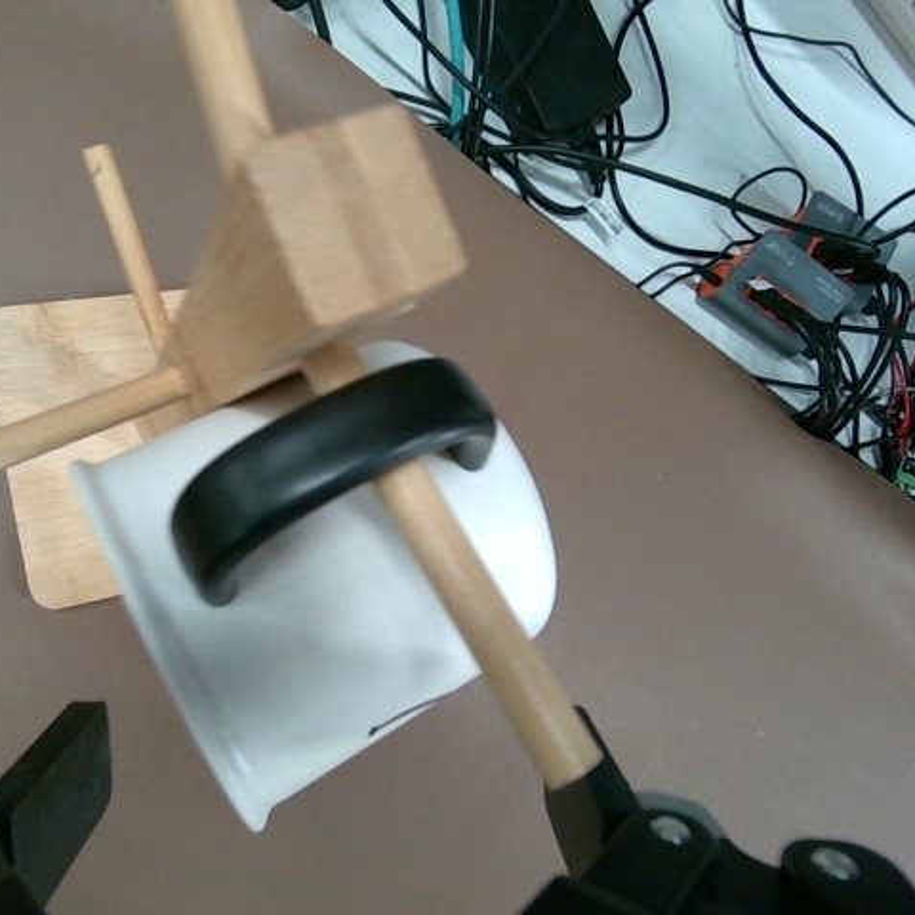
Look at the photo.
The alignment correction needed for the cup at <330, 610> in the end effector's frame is 0.2 cm right and 3.5 cm up.
